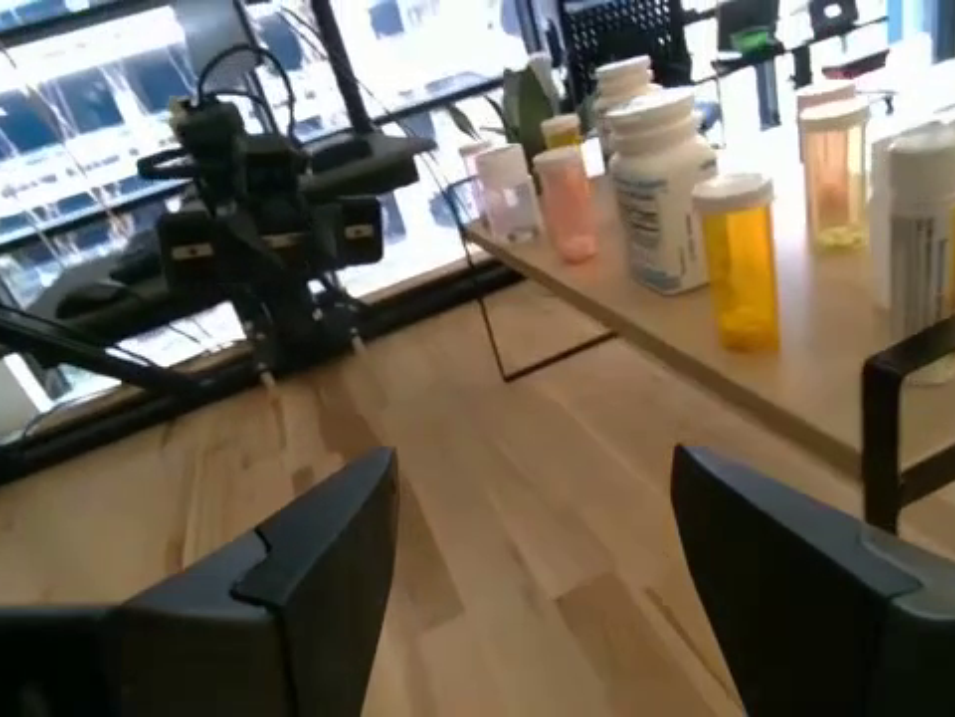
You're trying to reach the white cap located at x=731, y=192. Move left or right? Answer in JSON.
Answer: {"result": "right"}
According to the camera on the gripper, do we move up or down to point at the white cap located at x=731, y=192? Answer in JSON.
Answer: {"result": "up"}
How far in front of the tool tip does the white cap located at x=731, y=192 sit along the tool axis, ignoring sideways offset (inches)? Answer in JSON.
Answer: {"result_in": 4.9}
